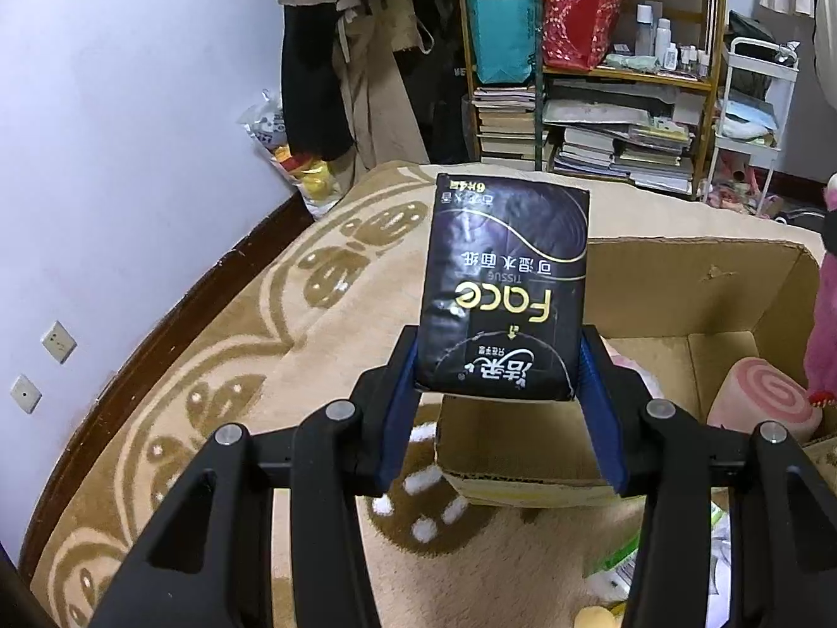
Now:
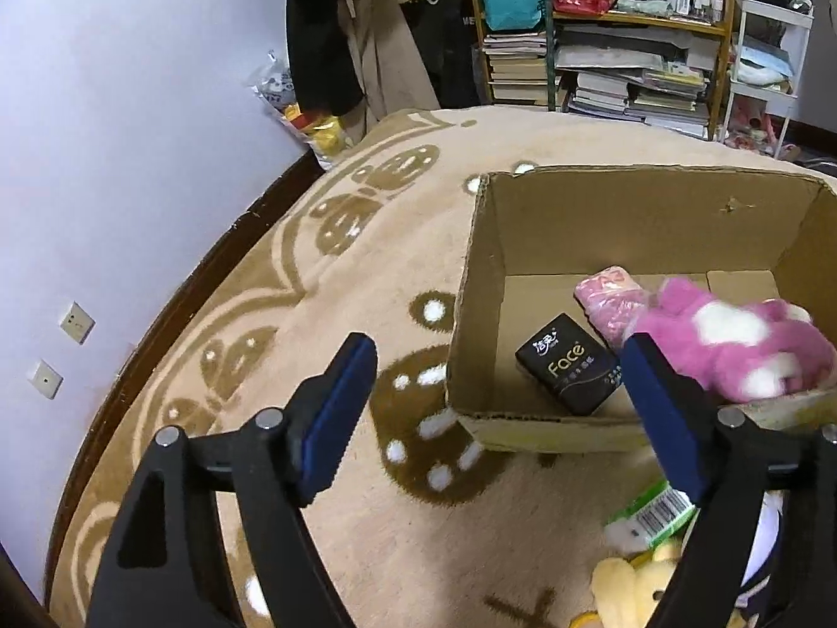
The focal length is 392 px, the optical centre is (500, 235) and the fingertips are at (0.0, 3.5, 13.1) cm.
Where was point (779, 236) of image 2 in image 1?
[759, 299]
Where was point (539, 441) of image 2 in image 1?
[522, 497]
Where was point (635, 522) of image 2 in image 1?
[614, 573]
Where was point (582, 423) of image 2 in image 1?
[564, 484]
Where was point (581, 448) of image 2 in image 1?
[562, 503]
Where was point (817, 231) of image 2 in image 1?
[797, 295]
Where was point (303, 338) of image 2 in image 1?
[291, 387]
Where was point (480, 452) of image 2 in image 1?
[464, 506]
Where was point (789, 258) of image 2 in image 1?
[769, 320]
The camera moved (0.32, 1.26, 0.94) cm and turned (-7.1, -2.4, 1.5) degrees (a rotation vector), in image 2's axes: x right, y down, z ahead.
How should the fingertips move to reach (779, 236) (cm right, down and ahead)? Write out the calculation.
In image 1: (759, 299)
Lens distortion: too large to triangulate
Depth ≈ 24.6 cm
Right of the camera ≈ 21.6 cm
Down from the camera ≈ 0.1 cm
From the fingertips = (right, down, depth) - fingertips = (21.6, 0.1, 24.6) - (0.0, 3.5, 13.1) = (21.6, -3.4, 11.5) cm
Is that point where the fingertips would close? no
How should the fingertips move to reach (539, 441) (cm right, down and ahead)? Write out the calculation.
In image 1: (522, 497)
Lens distortion: too large to triangulate
Depth ≈ 17.9 cm
Right of the camera ≈ 2.0 cm
Down from the camera ≈ 10.5 cm
From the fingertips = (right, down, depth) - fingertips = (2.0, 10.5, 17.9) - (0.0, 3.5, 13.1) = (2.0, 7.0, 4.8) cm
Is that point where the fingertips would close? no
